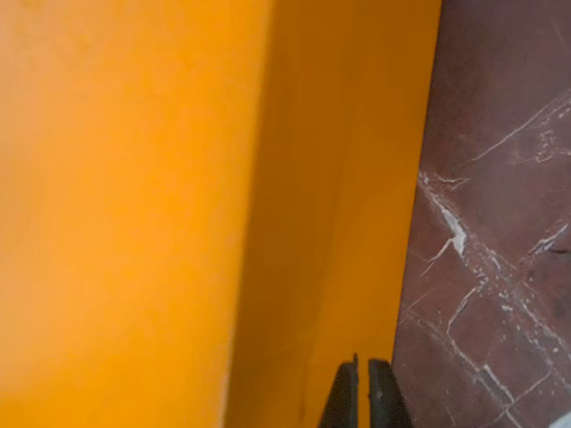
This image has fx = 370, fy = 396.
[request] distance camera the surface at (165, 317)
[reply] 118 millimeters
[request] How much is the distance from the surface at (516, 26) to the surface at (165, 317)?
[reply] 176 millimeters
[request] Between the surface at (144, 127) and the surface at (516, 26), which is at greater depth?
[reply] The surface at (516, 26)
